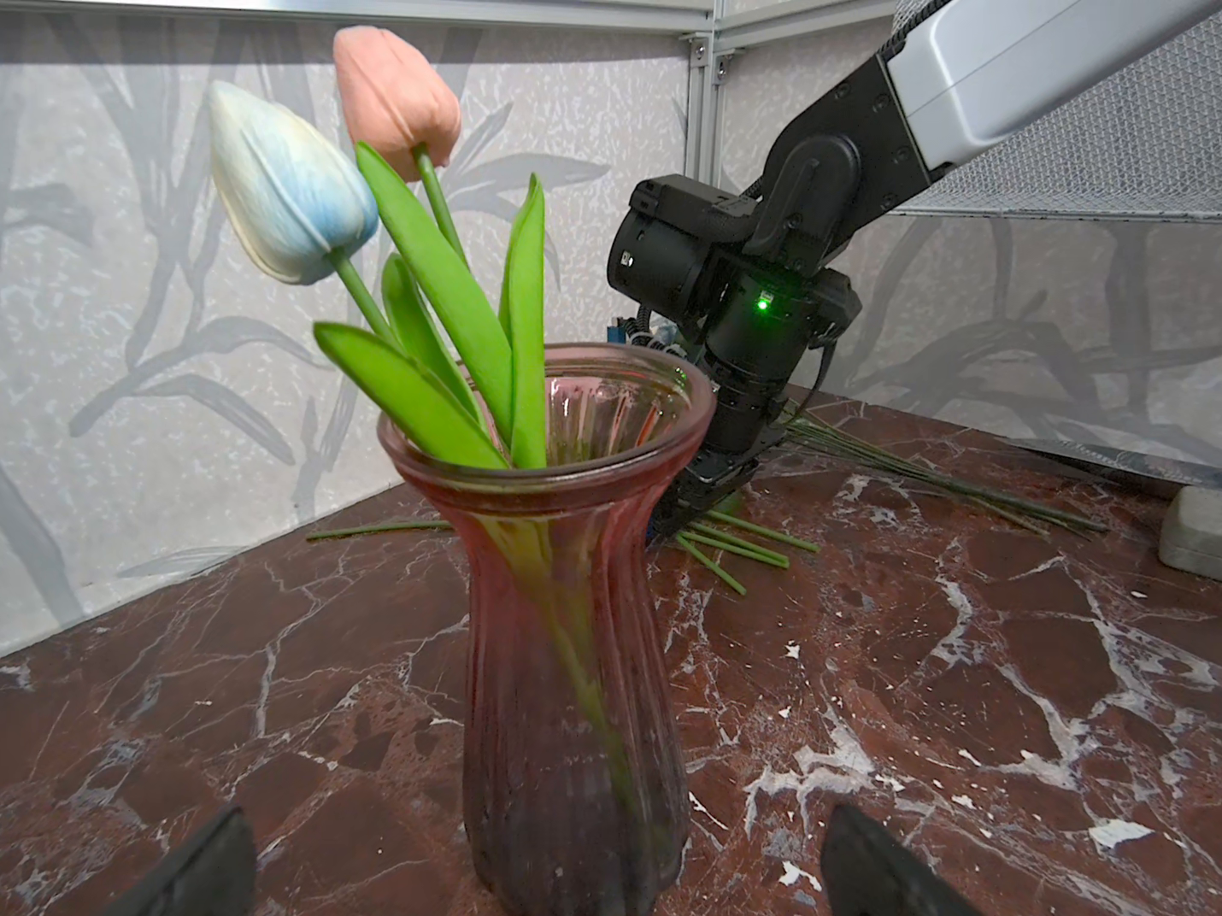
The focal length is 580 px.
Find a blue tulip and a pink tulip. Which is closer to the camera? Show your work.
Blue tulip: pixel (297, 201), depth ≈ 14.0 cm
Pink tulip: pixel (400, 108), depth ≈ 16.4 cm
Comparison: 14.0 < 16.4
Closer to the camera: blue tulip
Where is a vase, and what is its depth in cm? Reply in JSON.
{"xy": [571, 778], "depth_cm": 20.6}
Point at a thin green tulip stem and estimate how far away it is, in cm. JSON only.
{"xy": [423, 158], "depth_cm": 17.7}
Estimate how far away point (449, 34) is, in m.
0.54
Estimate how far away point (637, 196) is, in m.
0.34
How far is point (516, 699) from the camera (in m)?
0.20
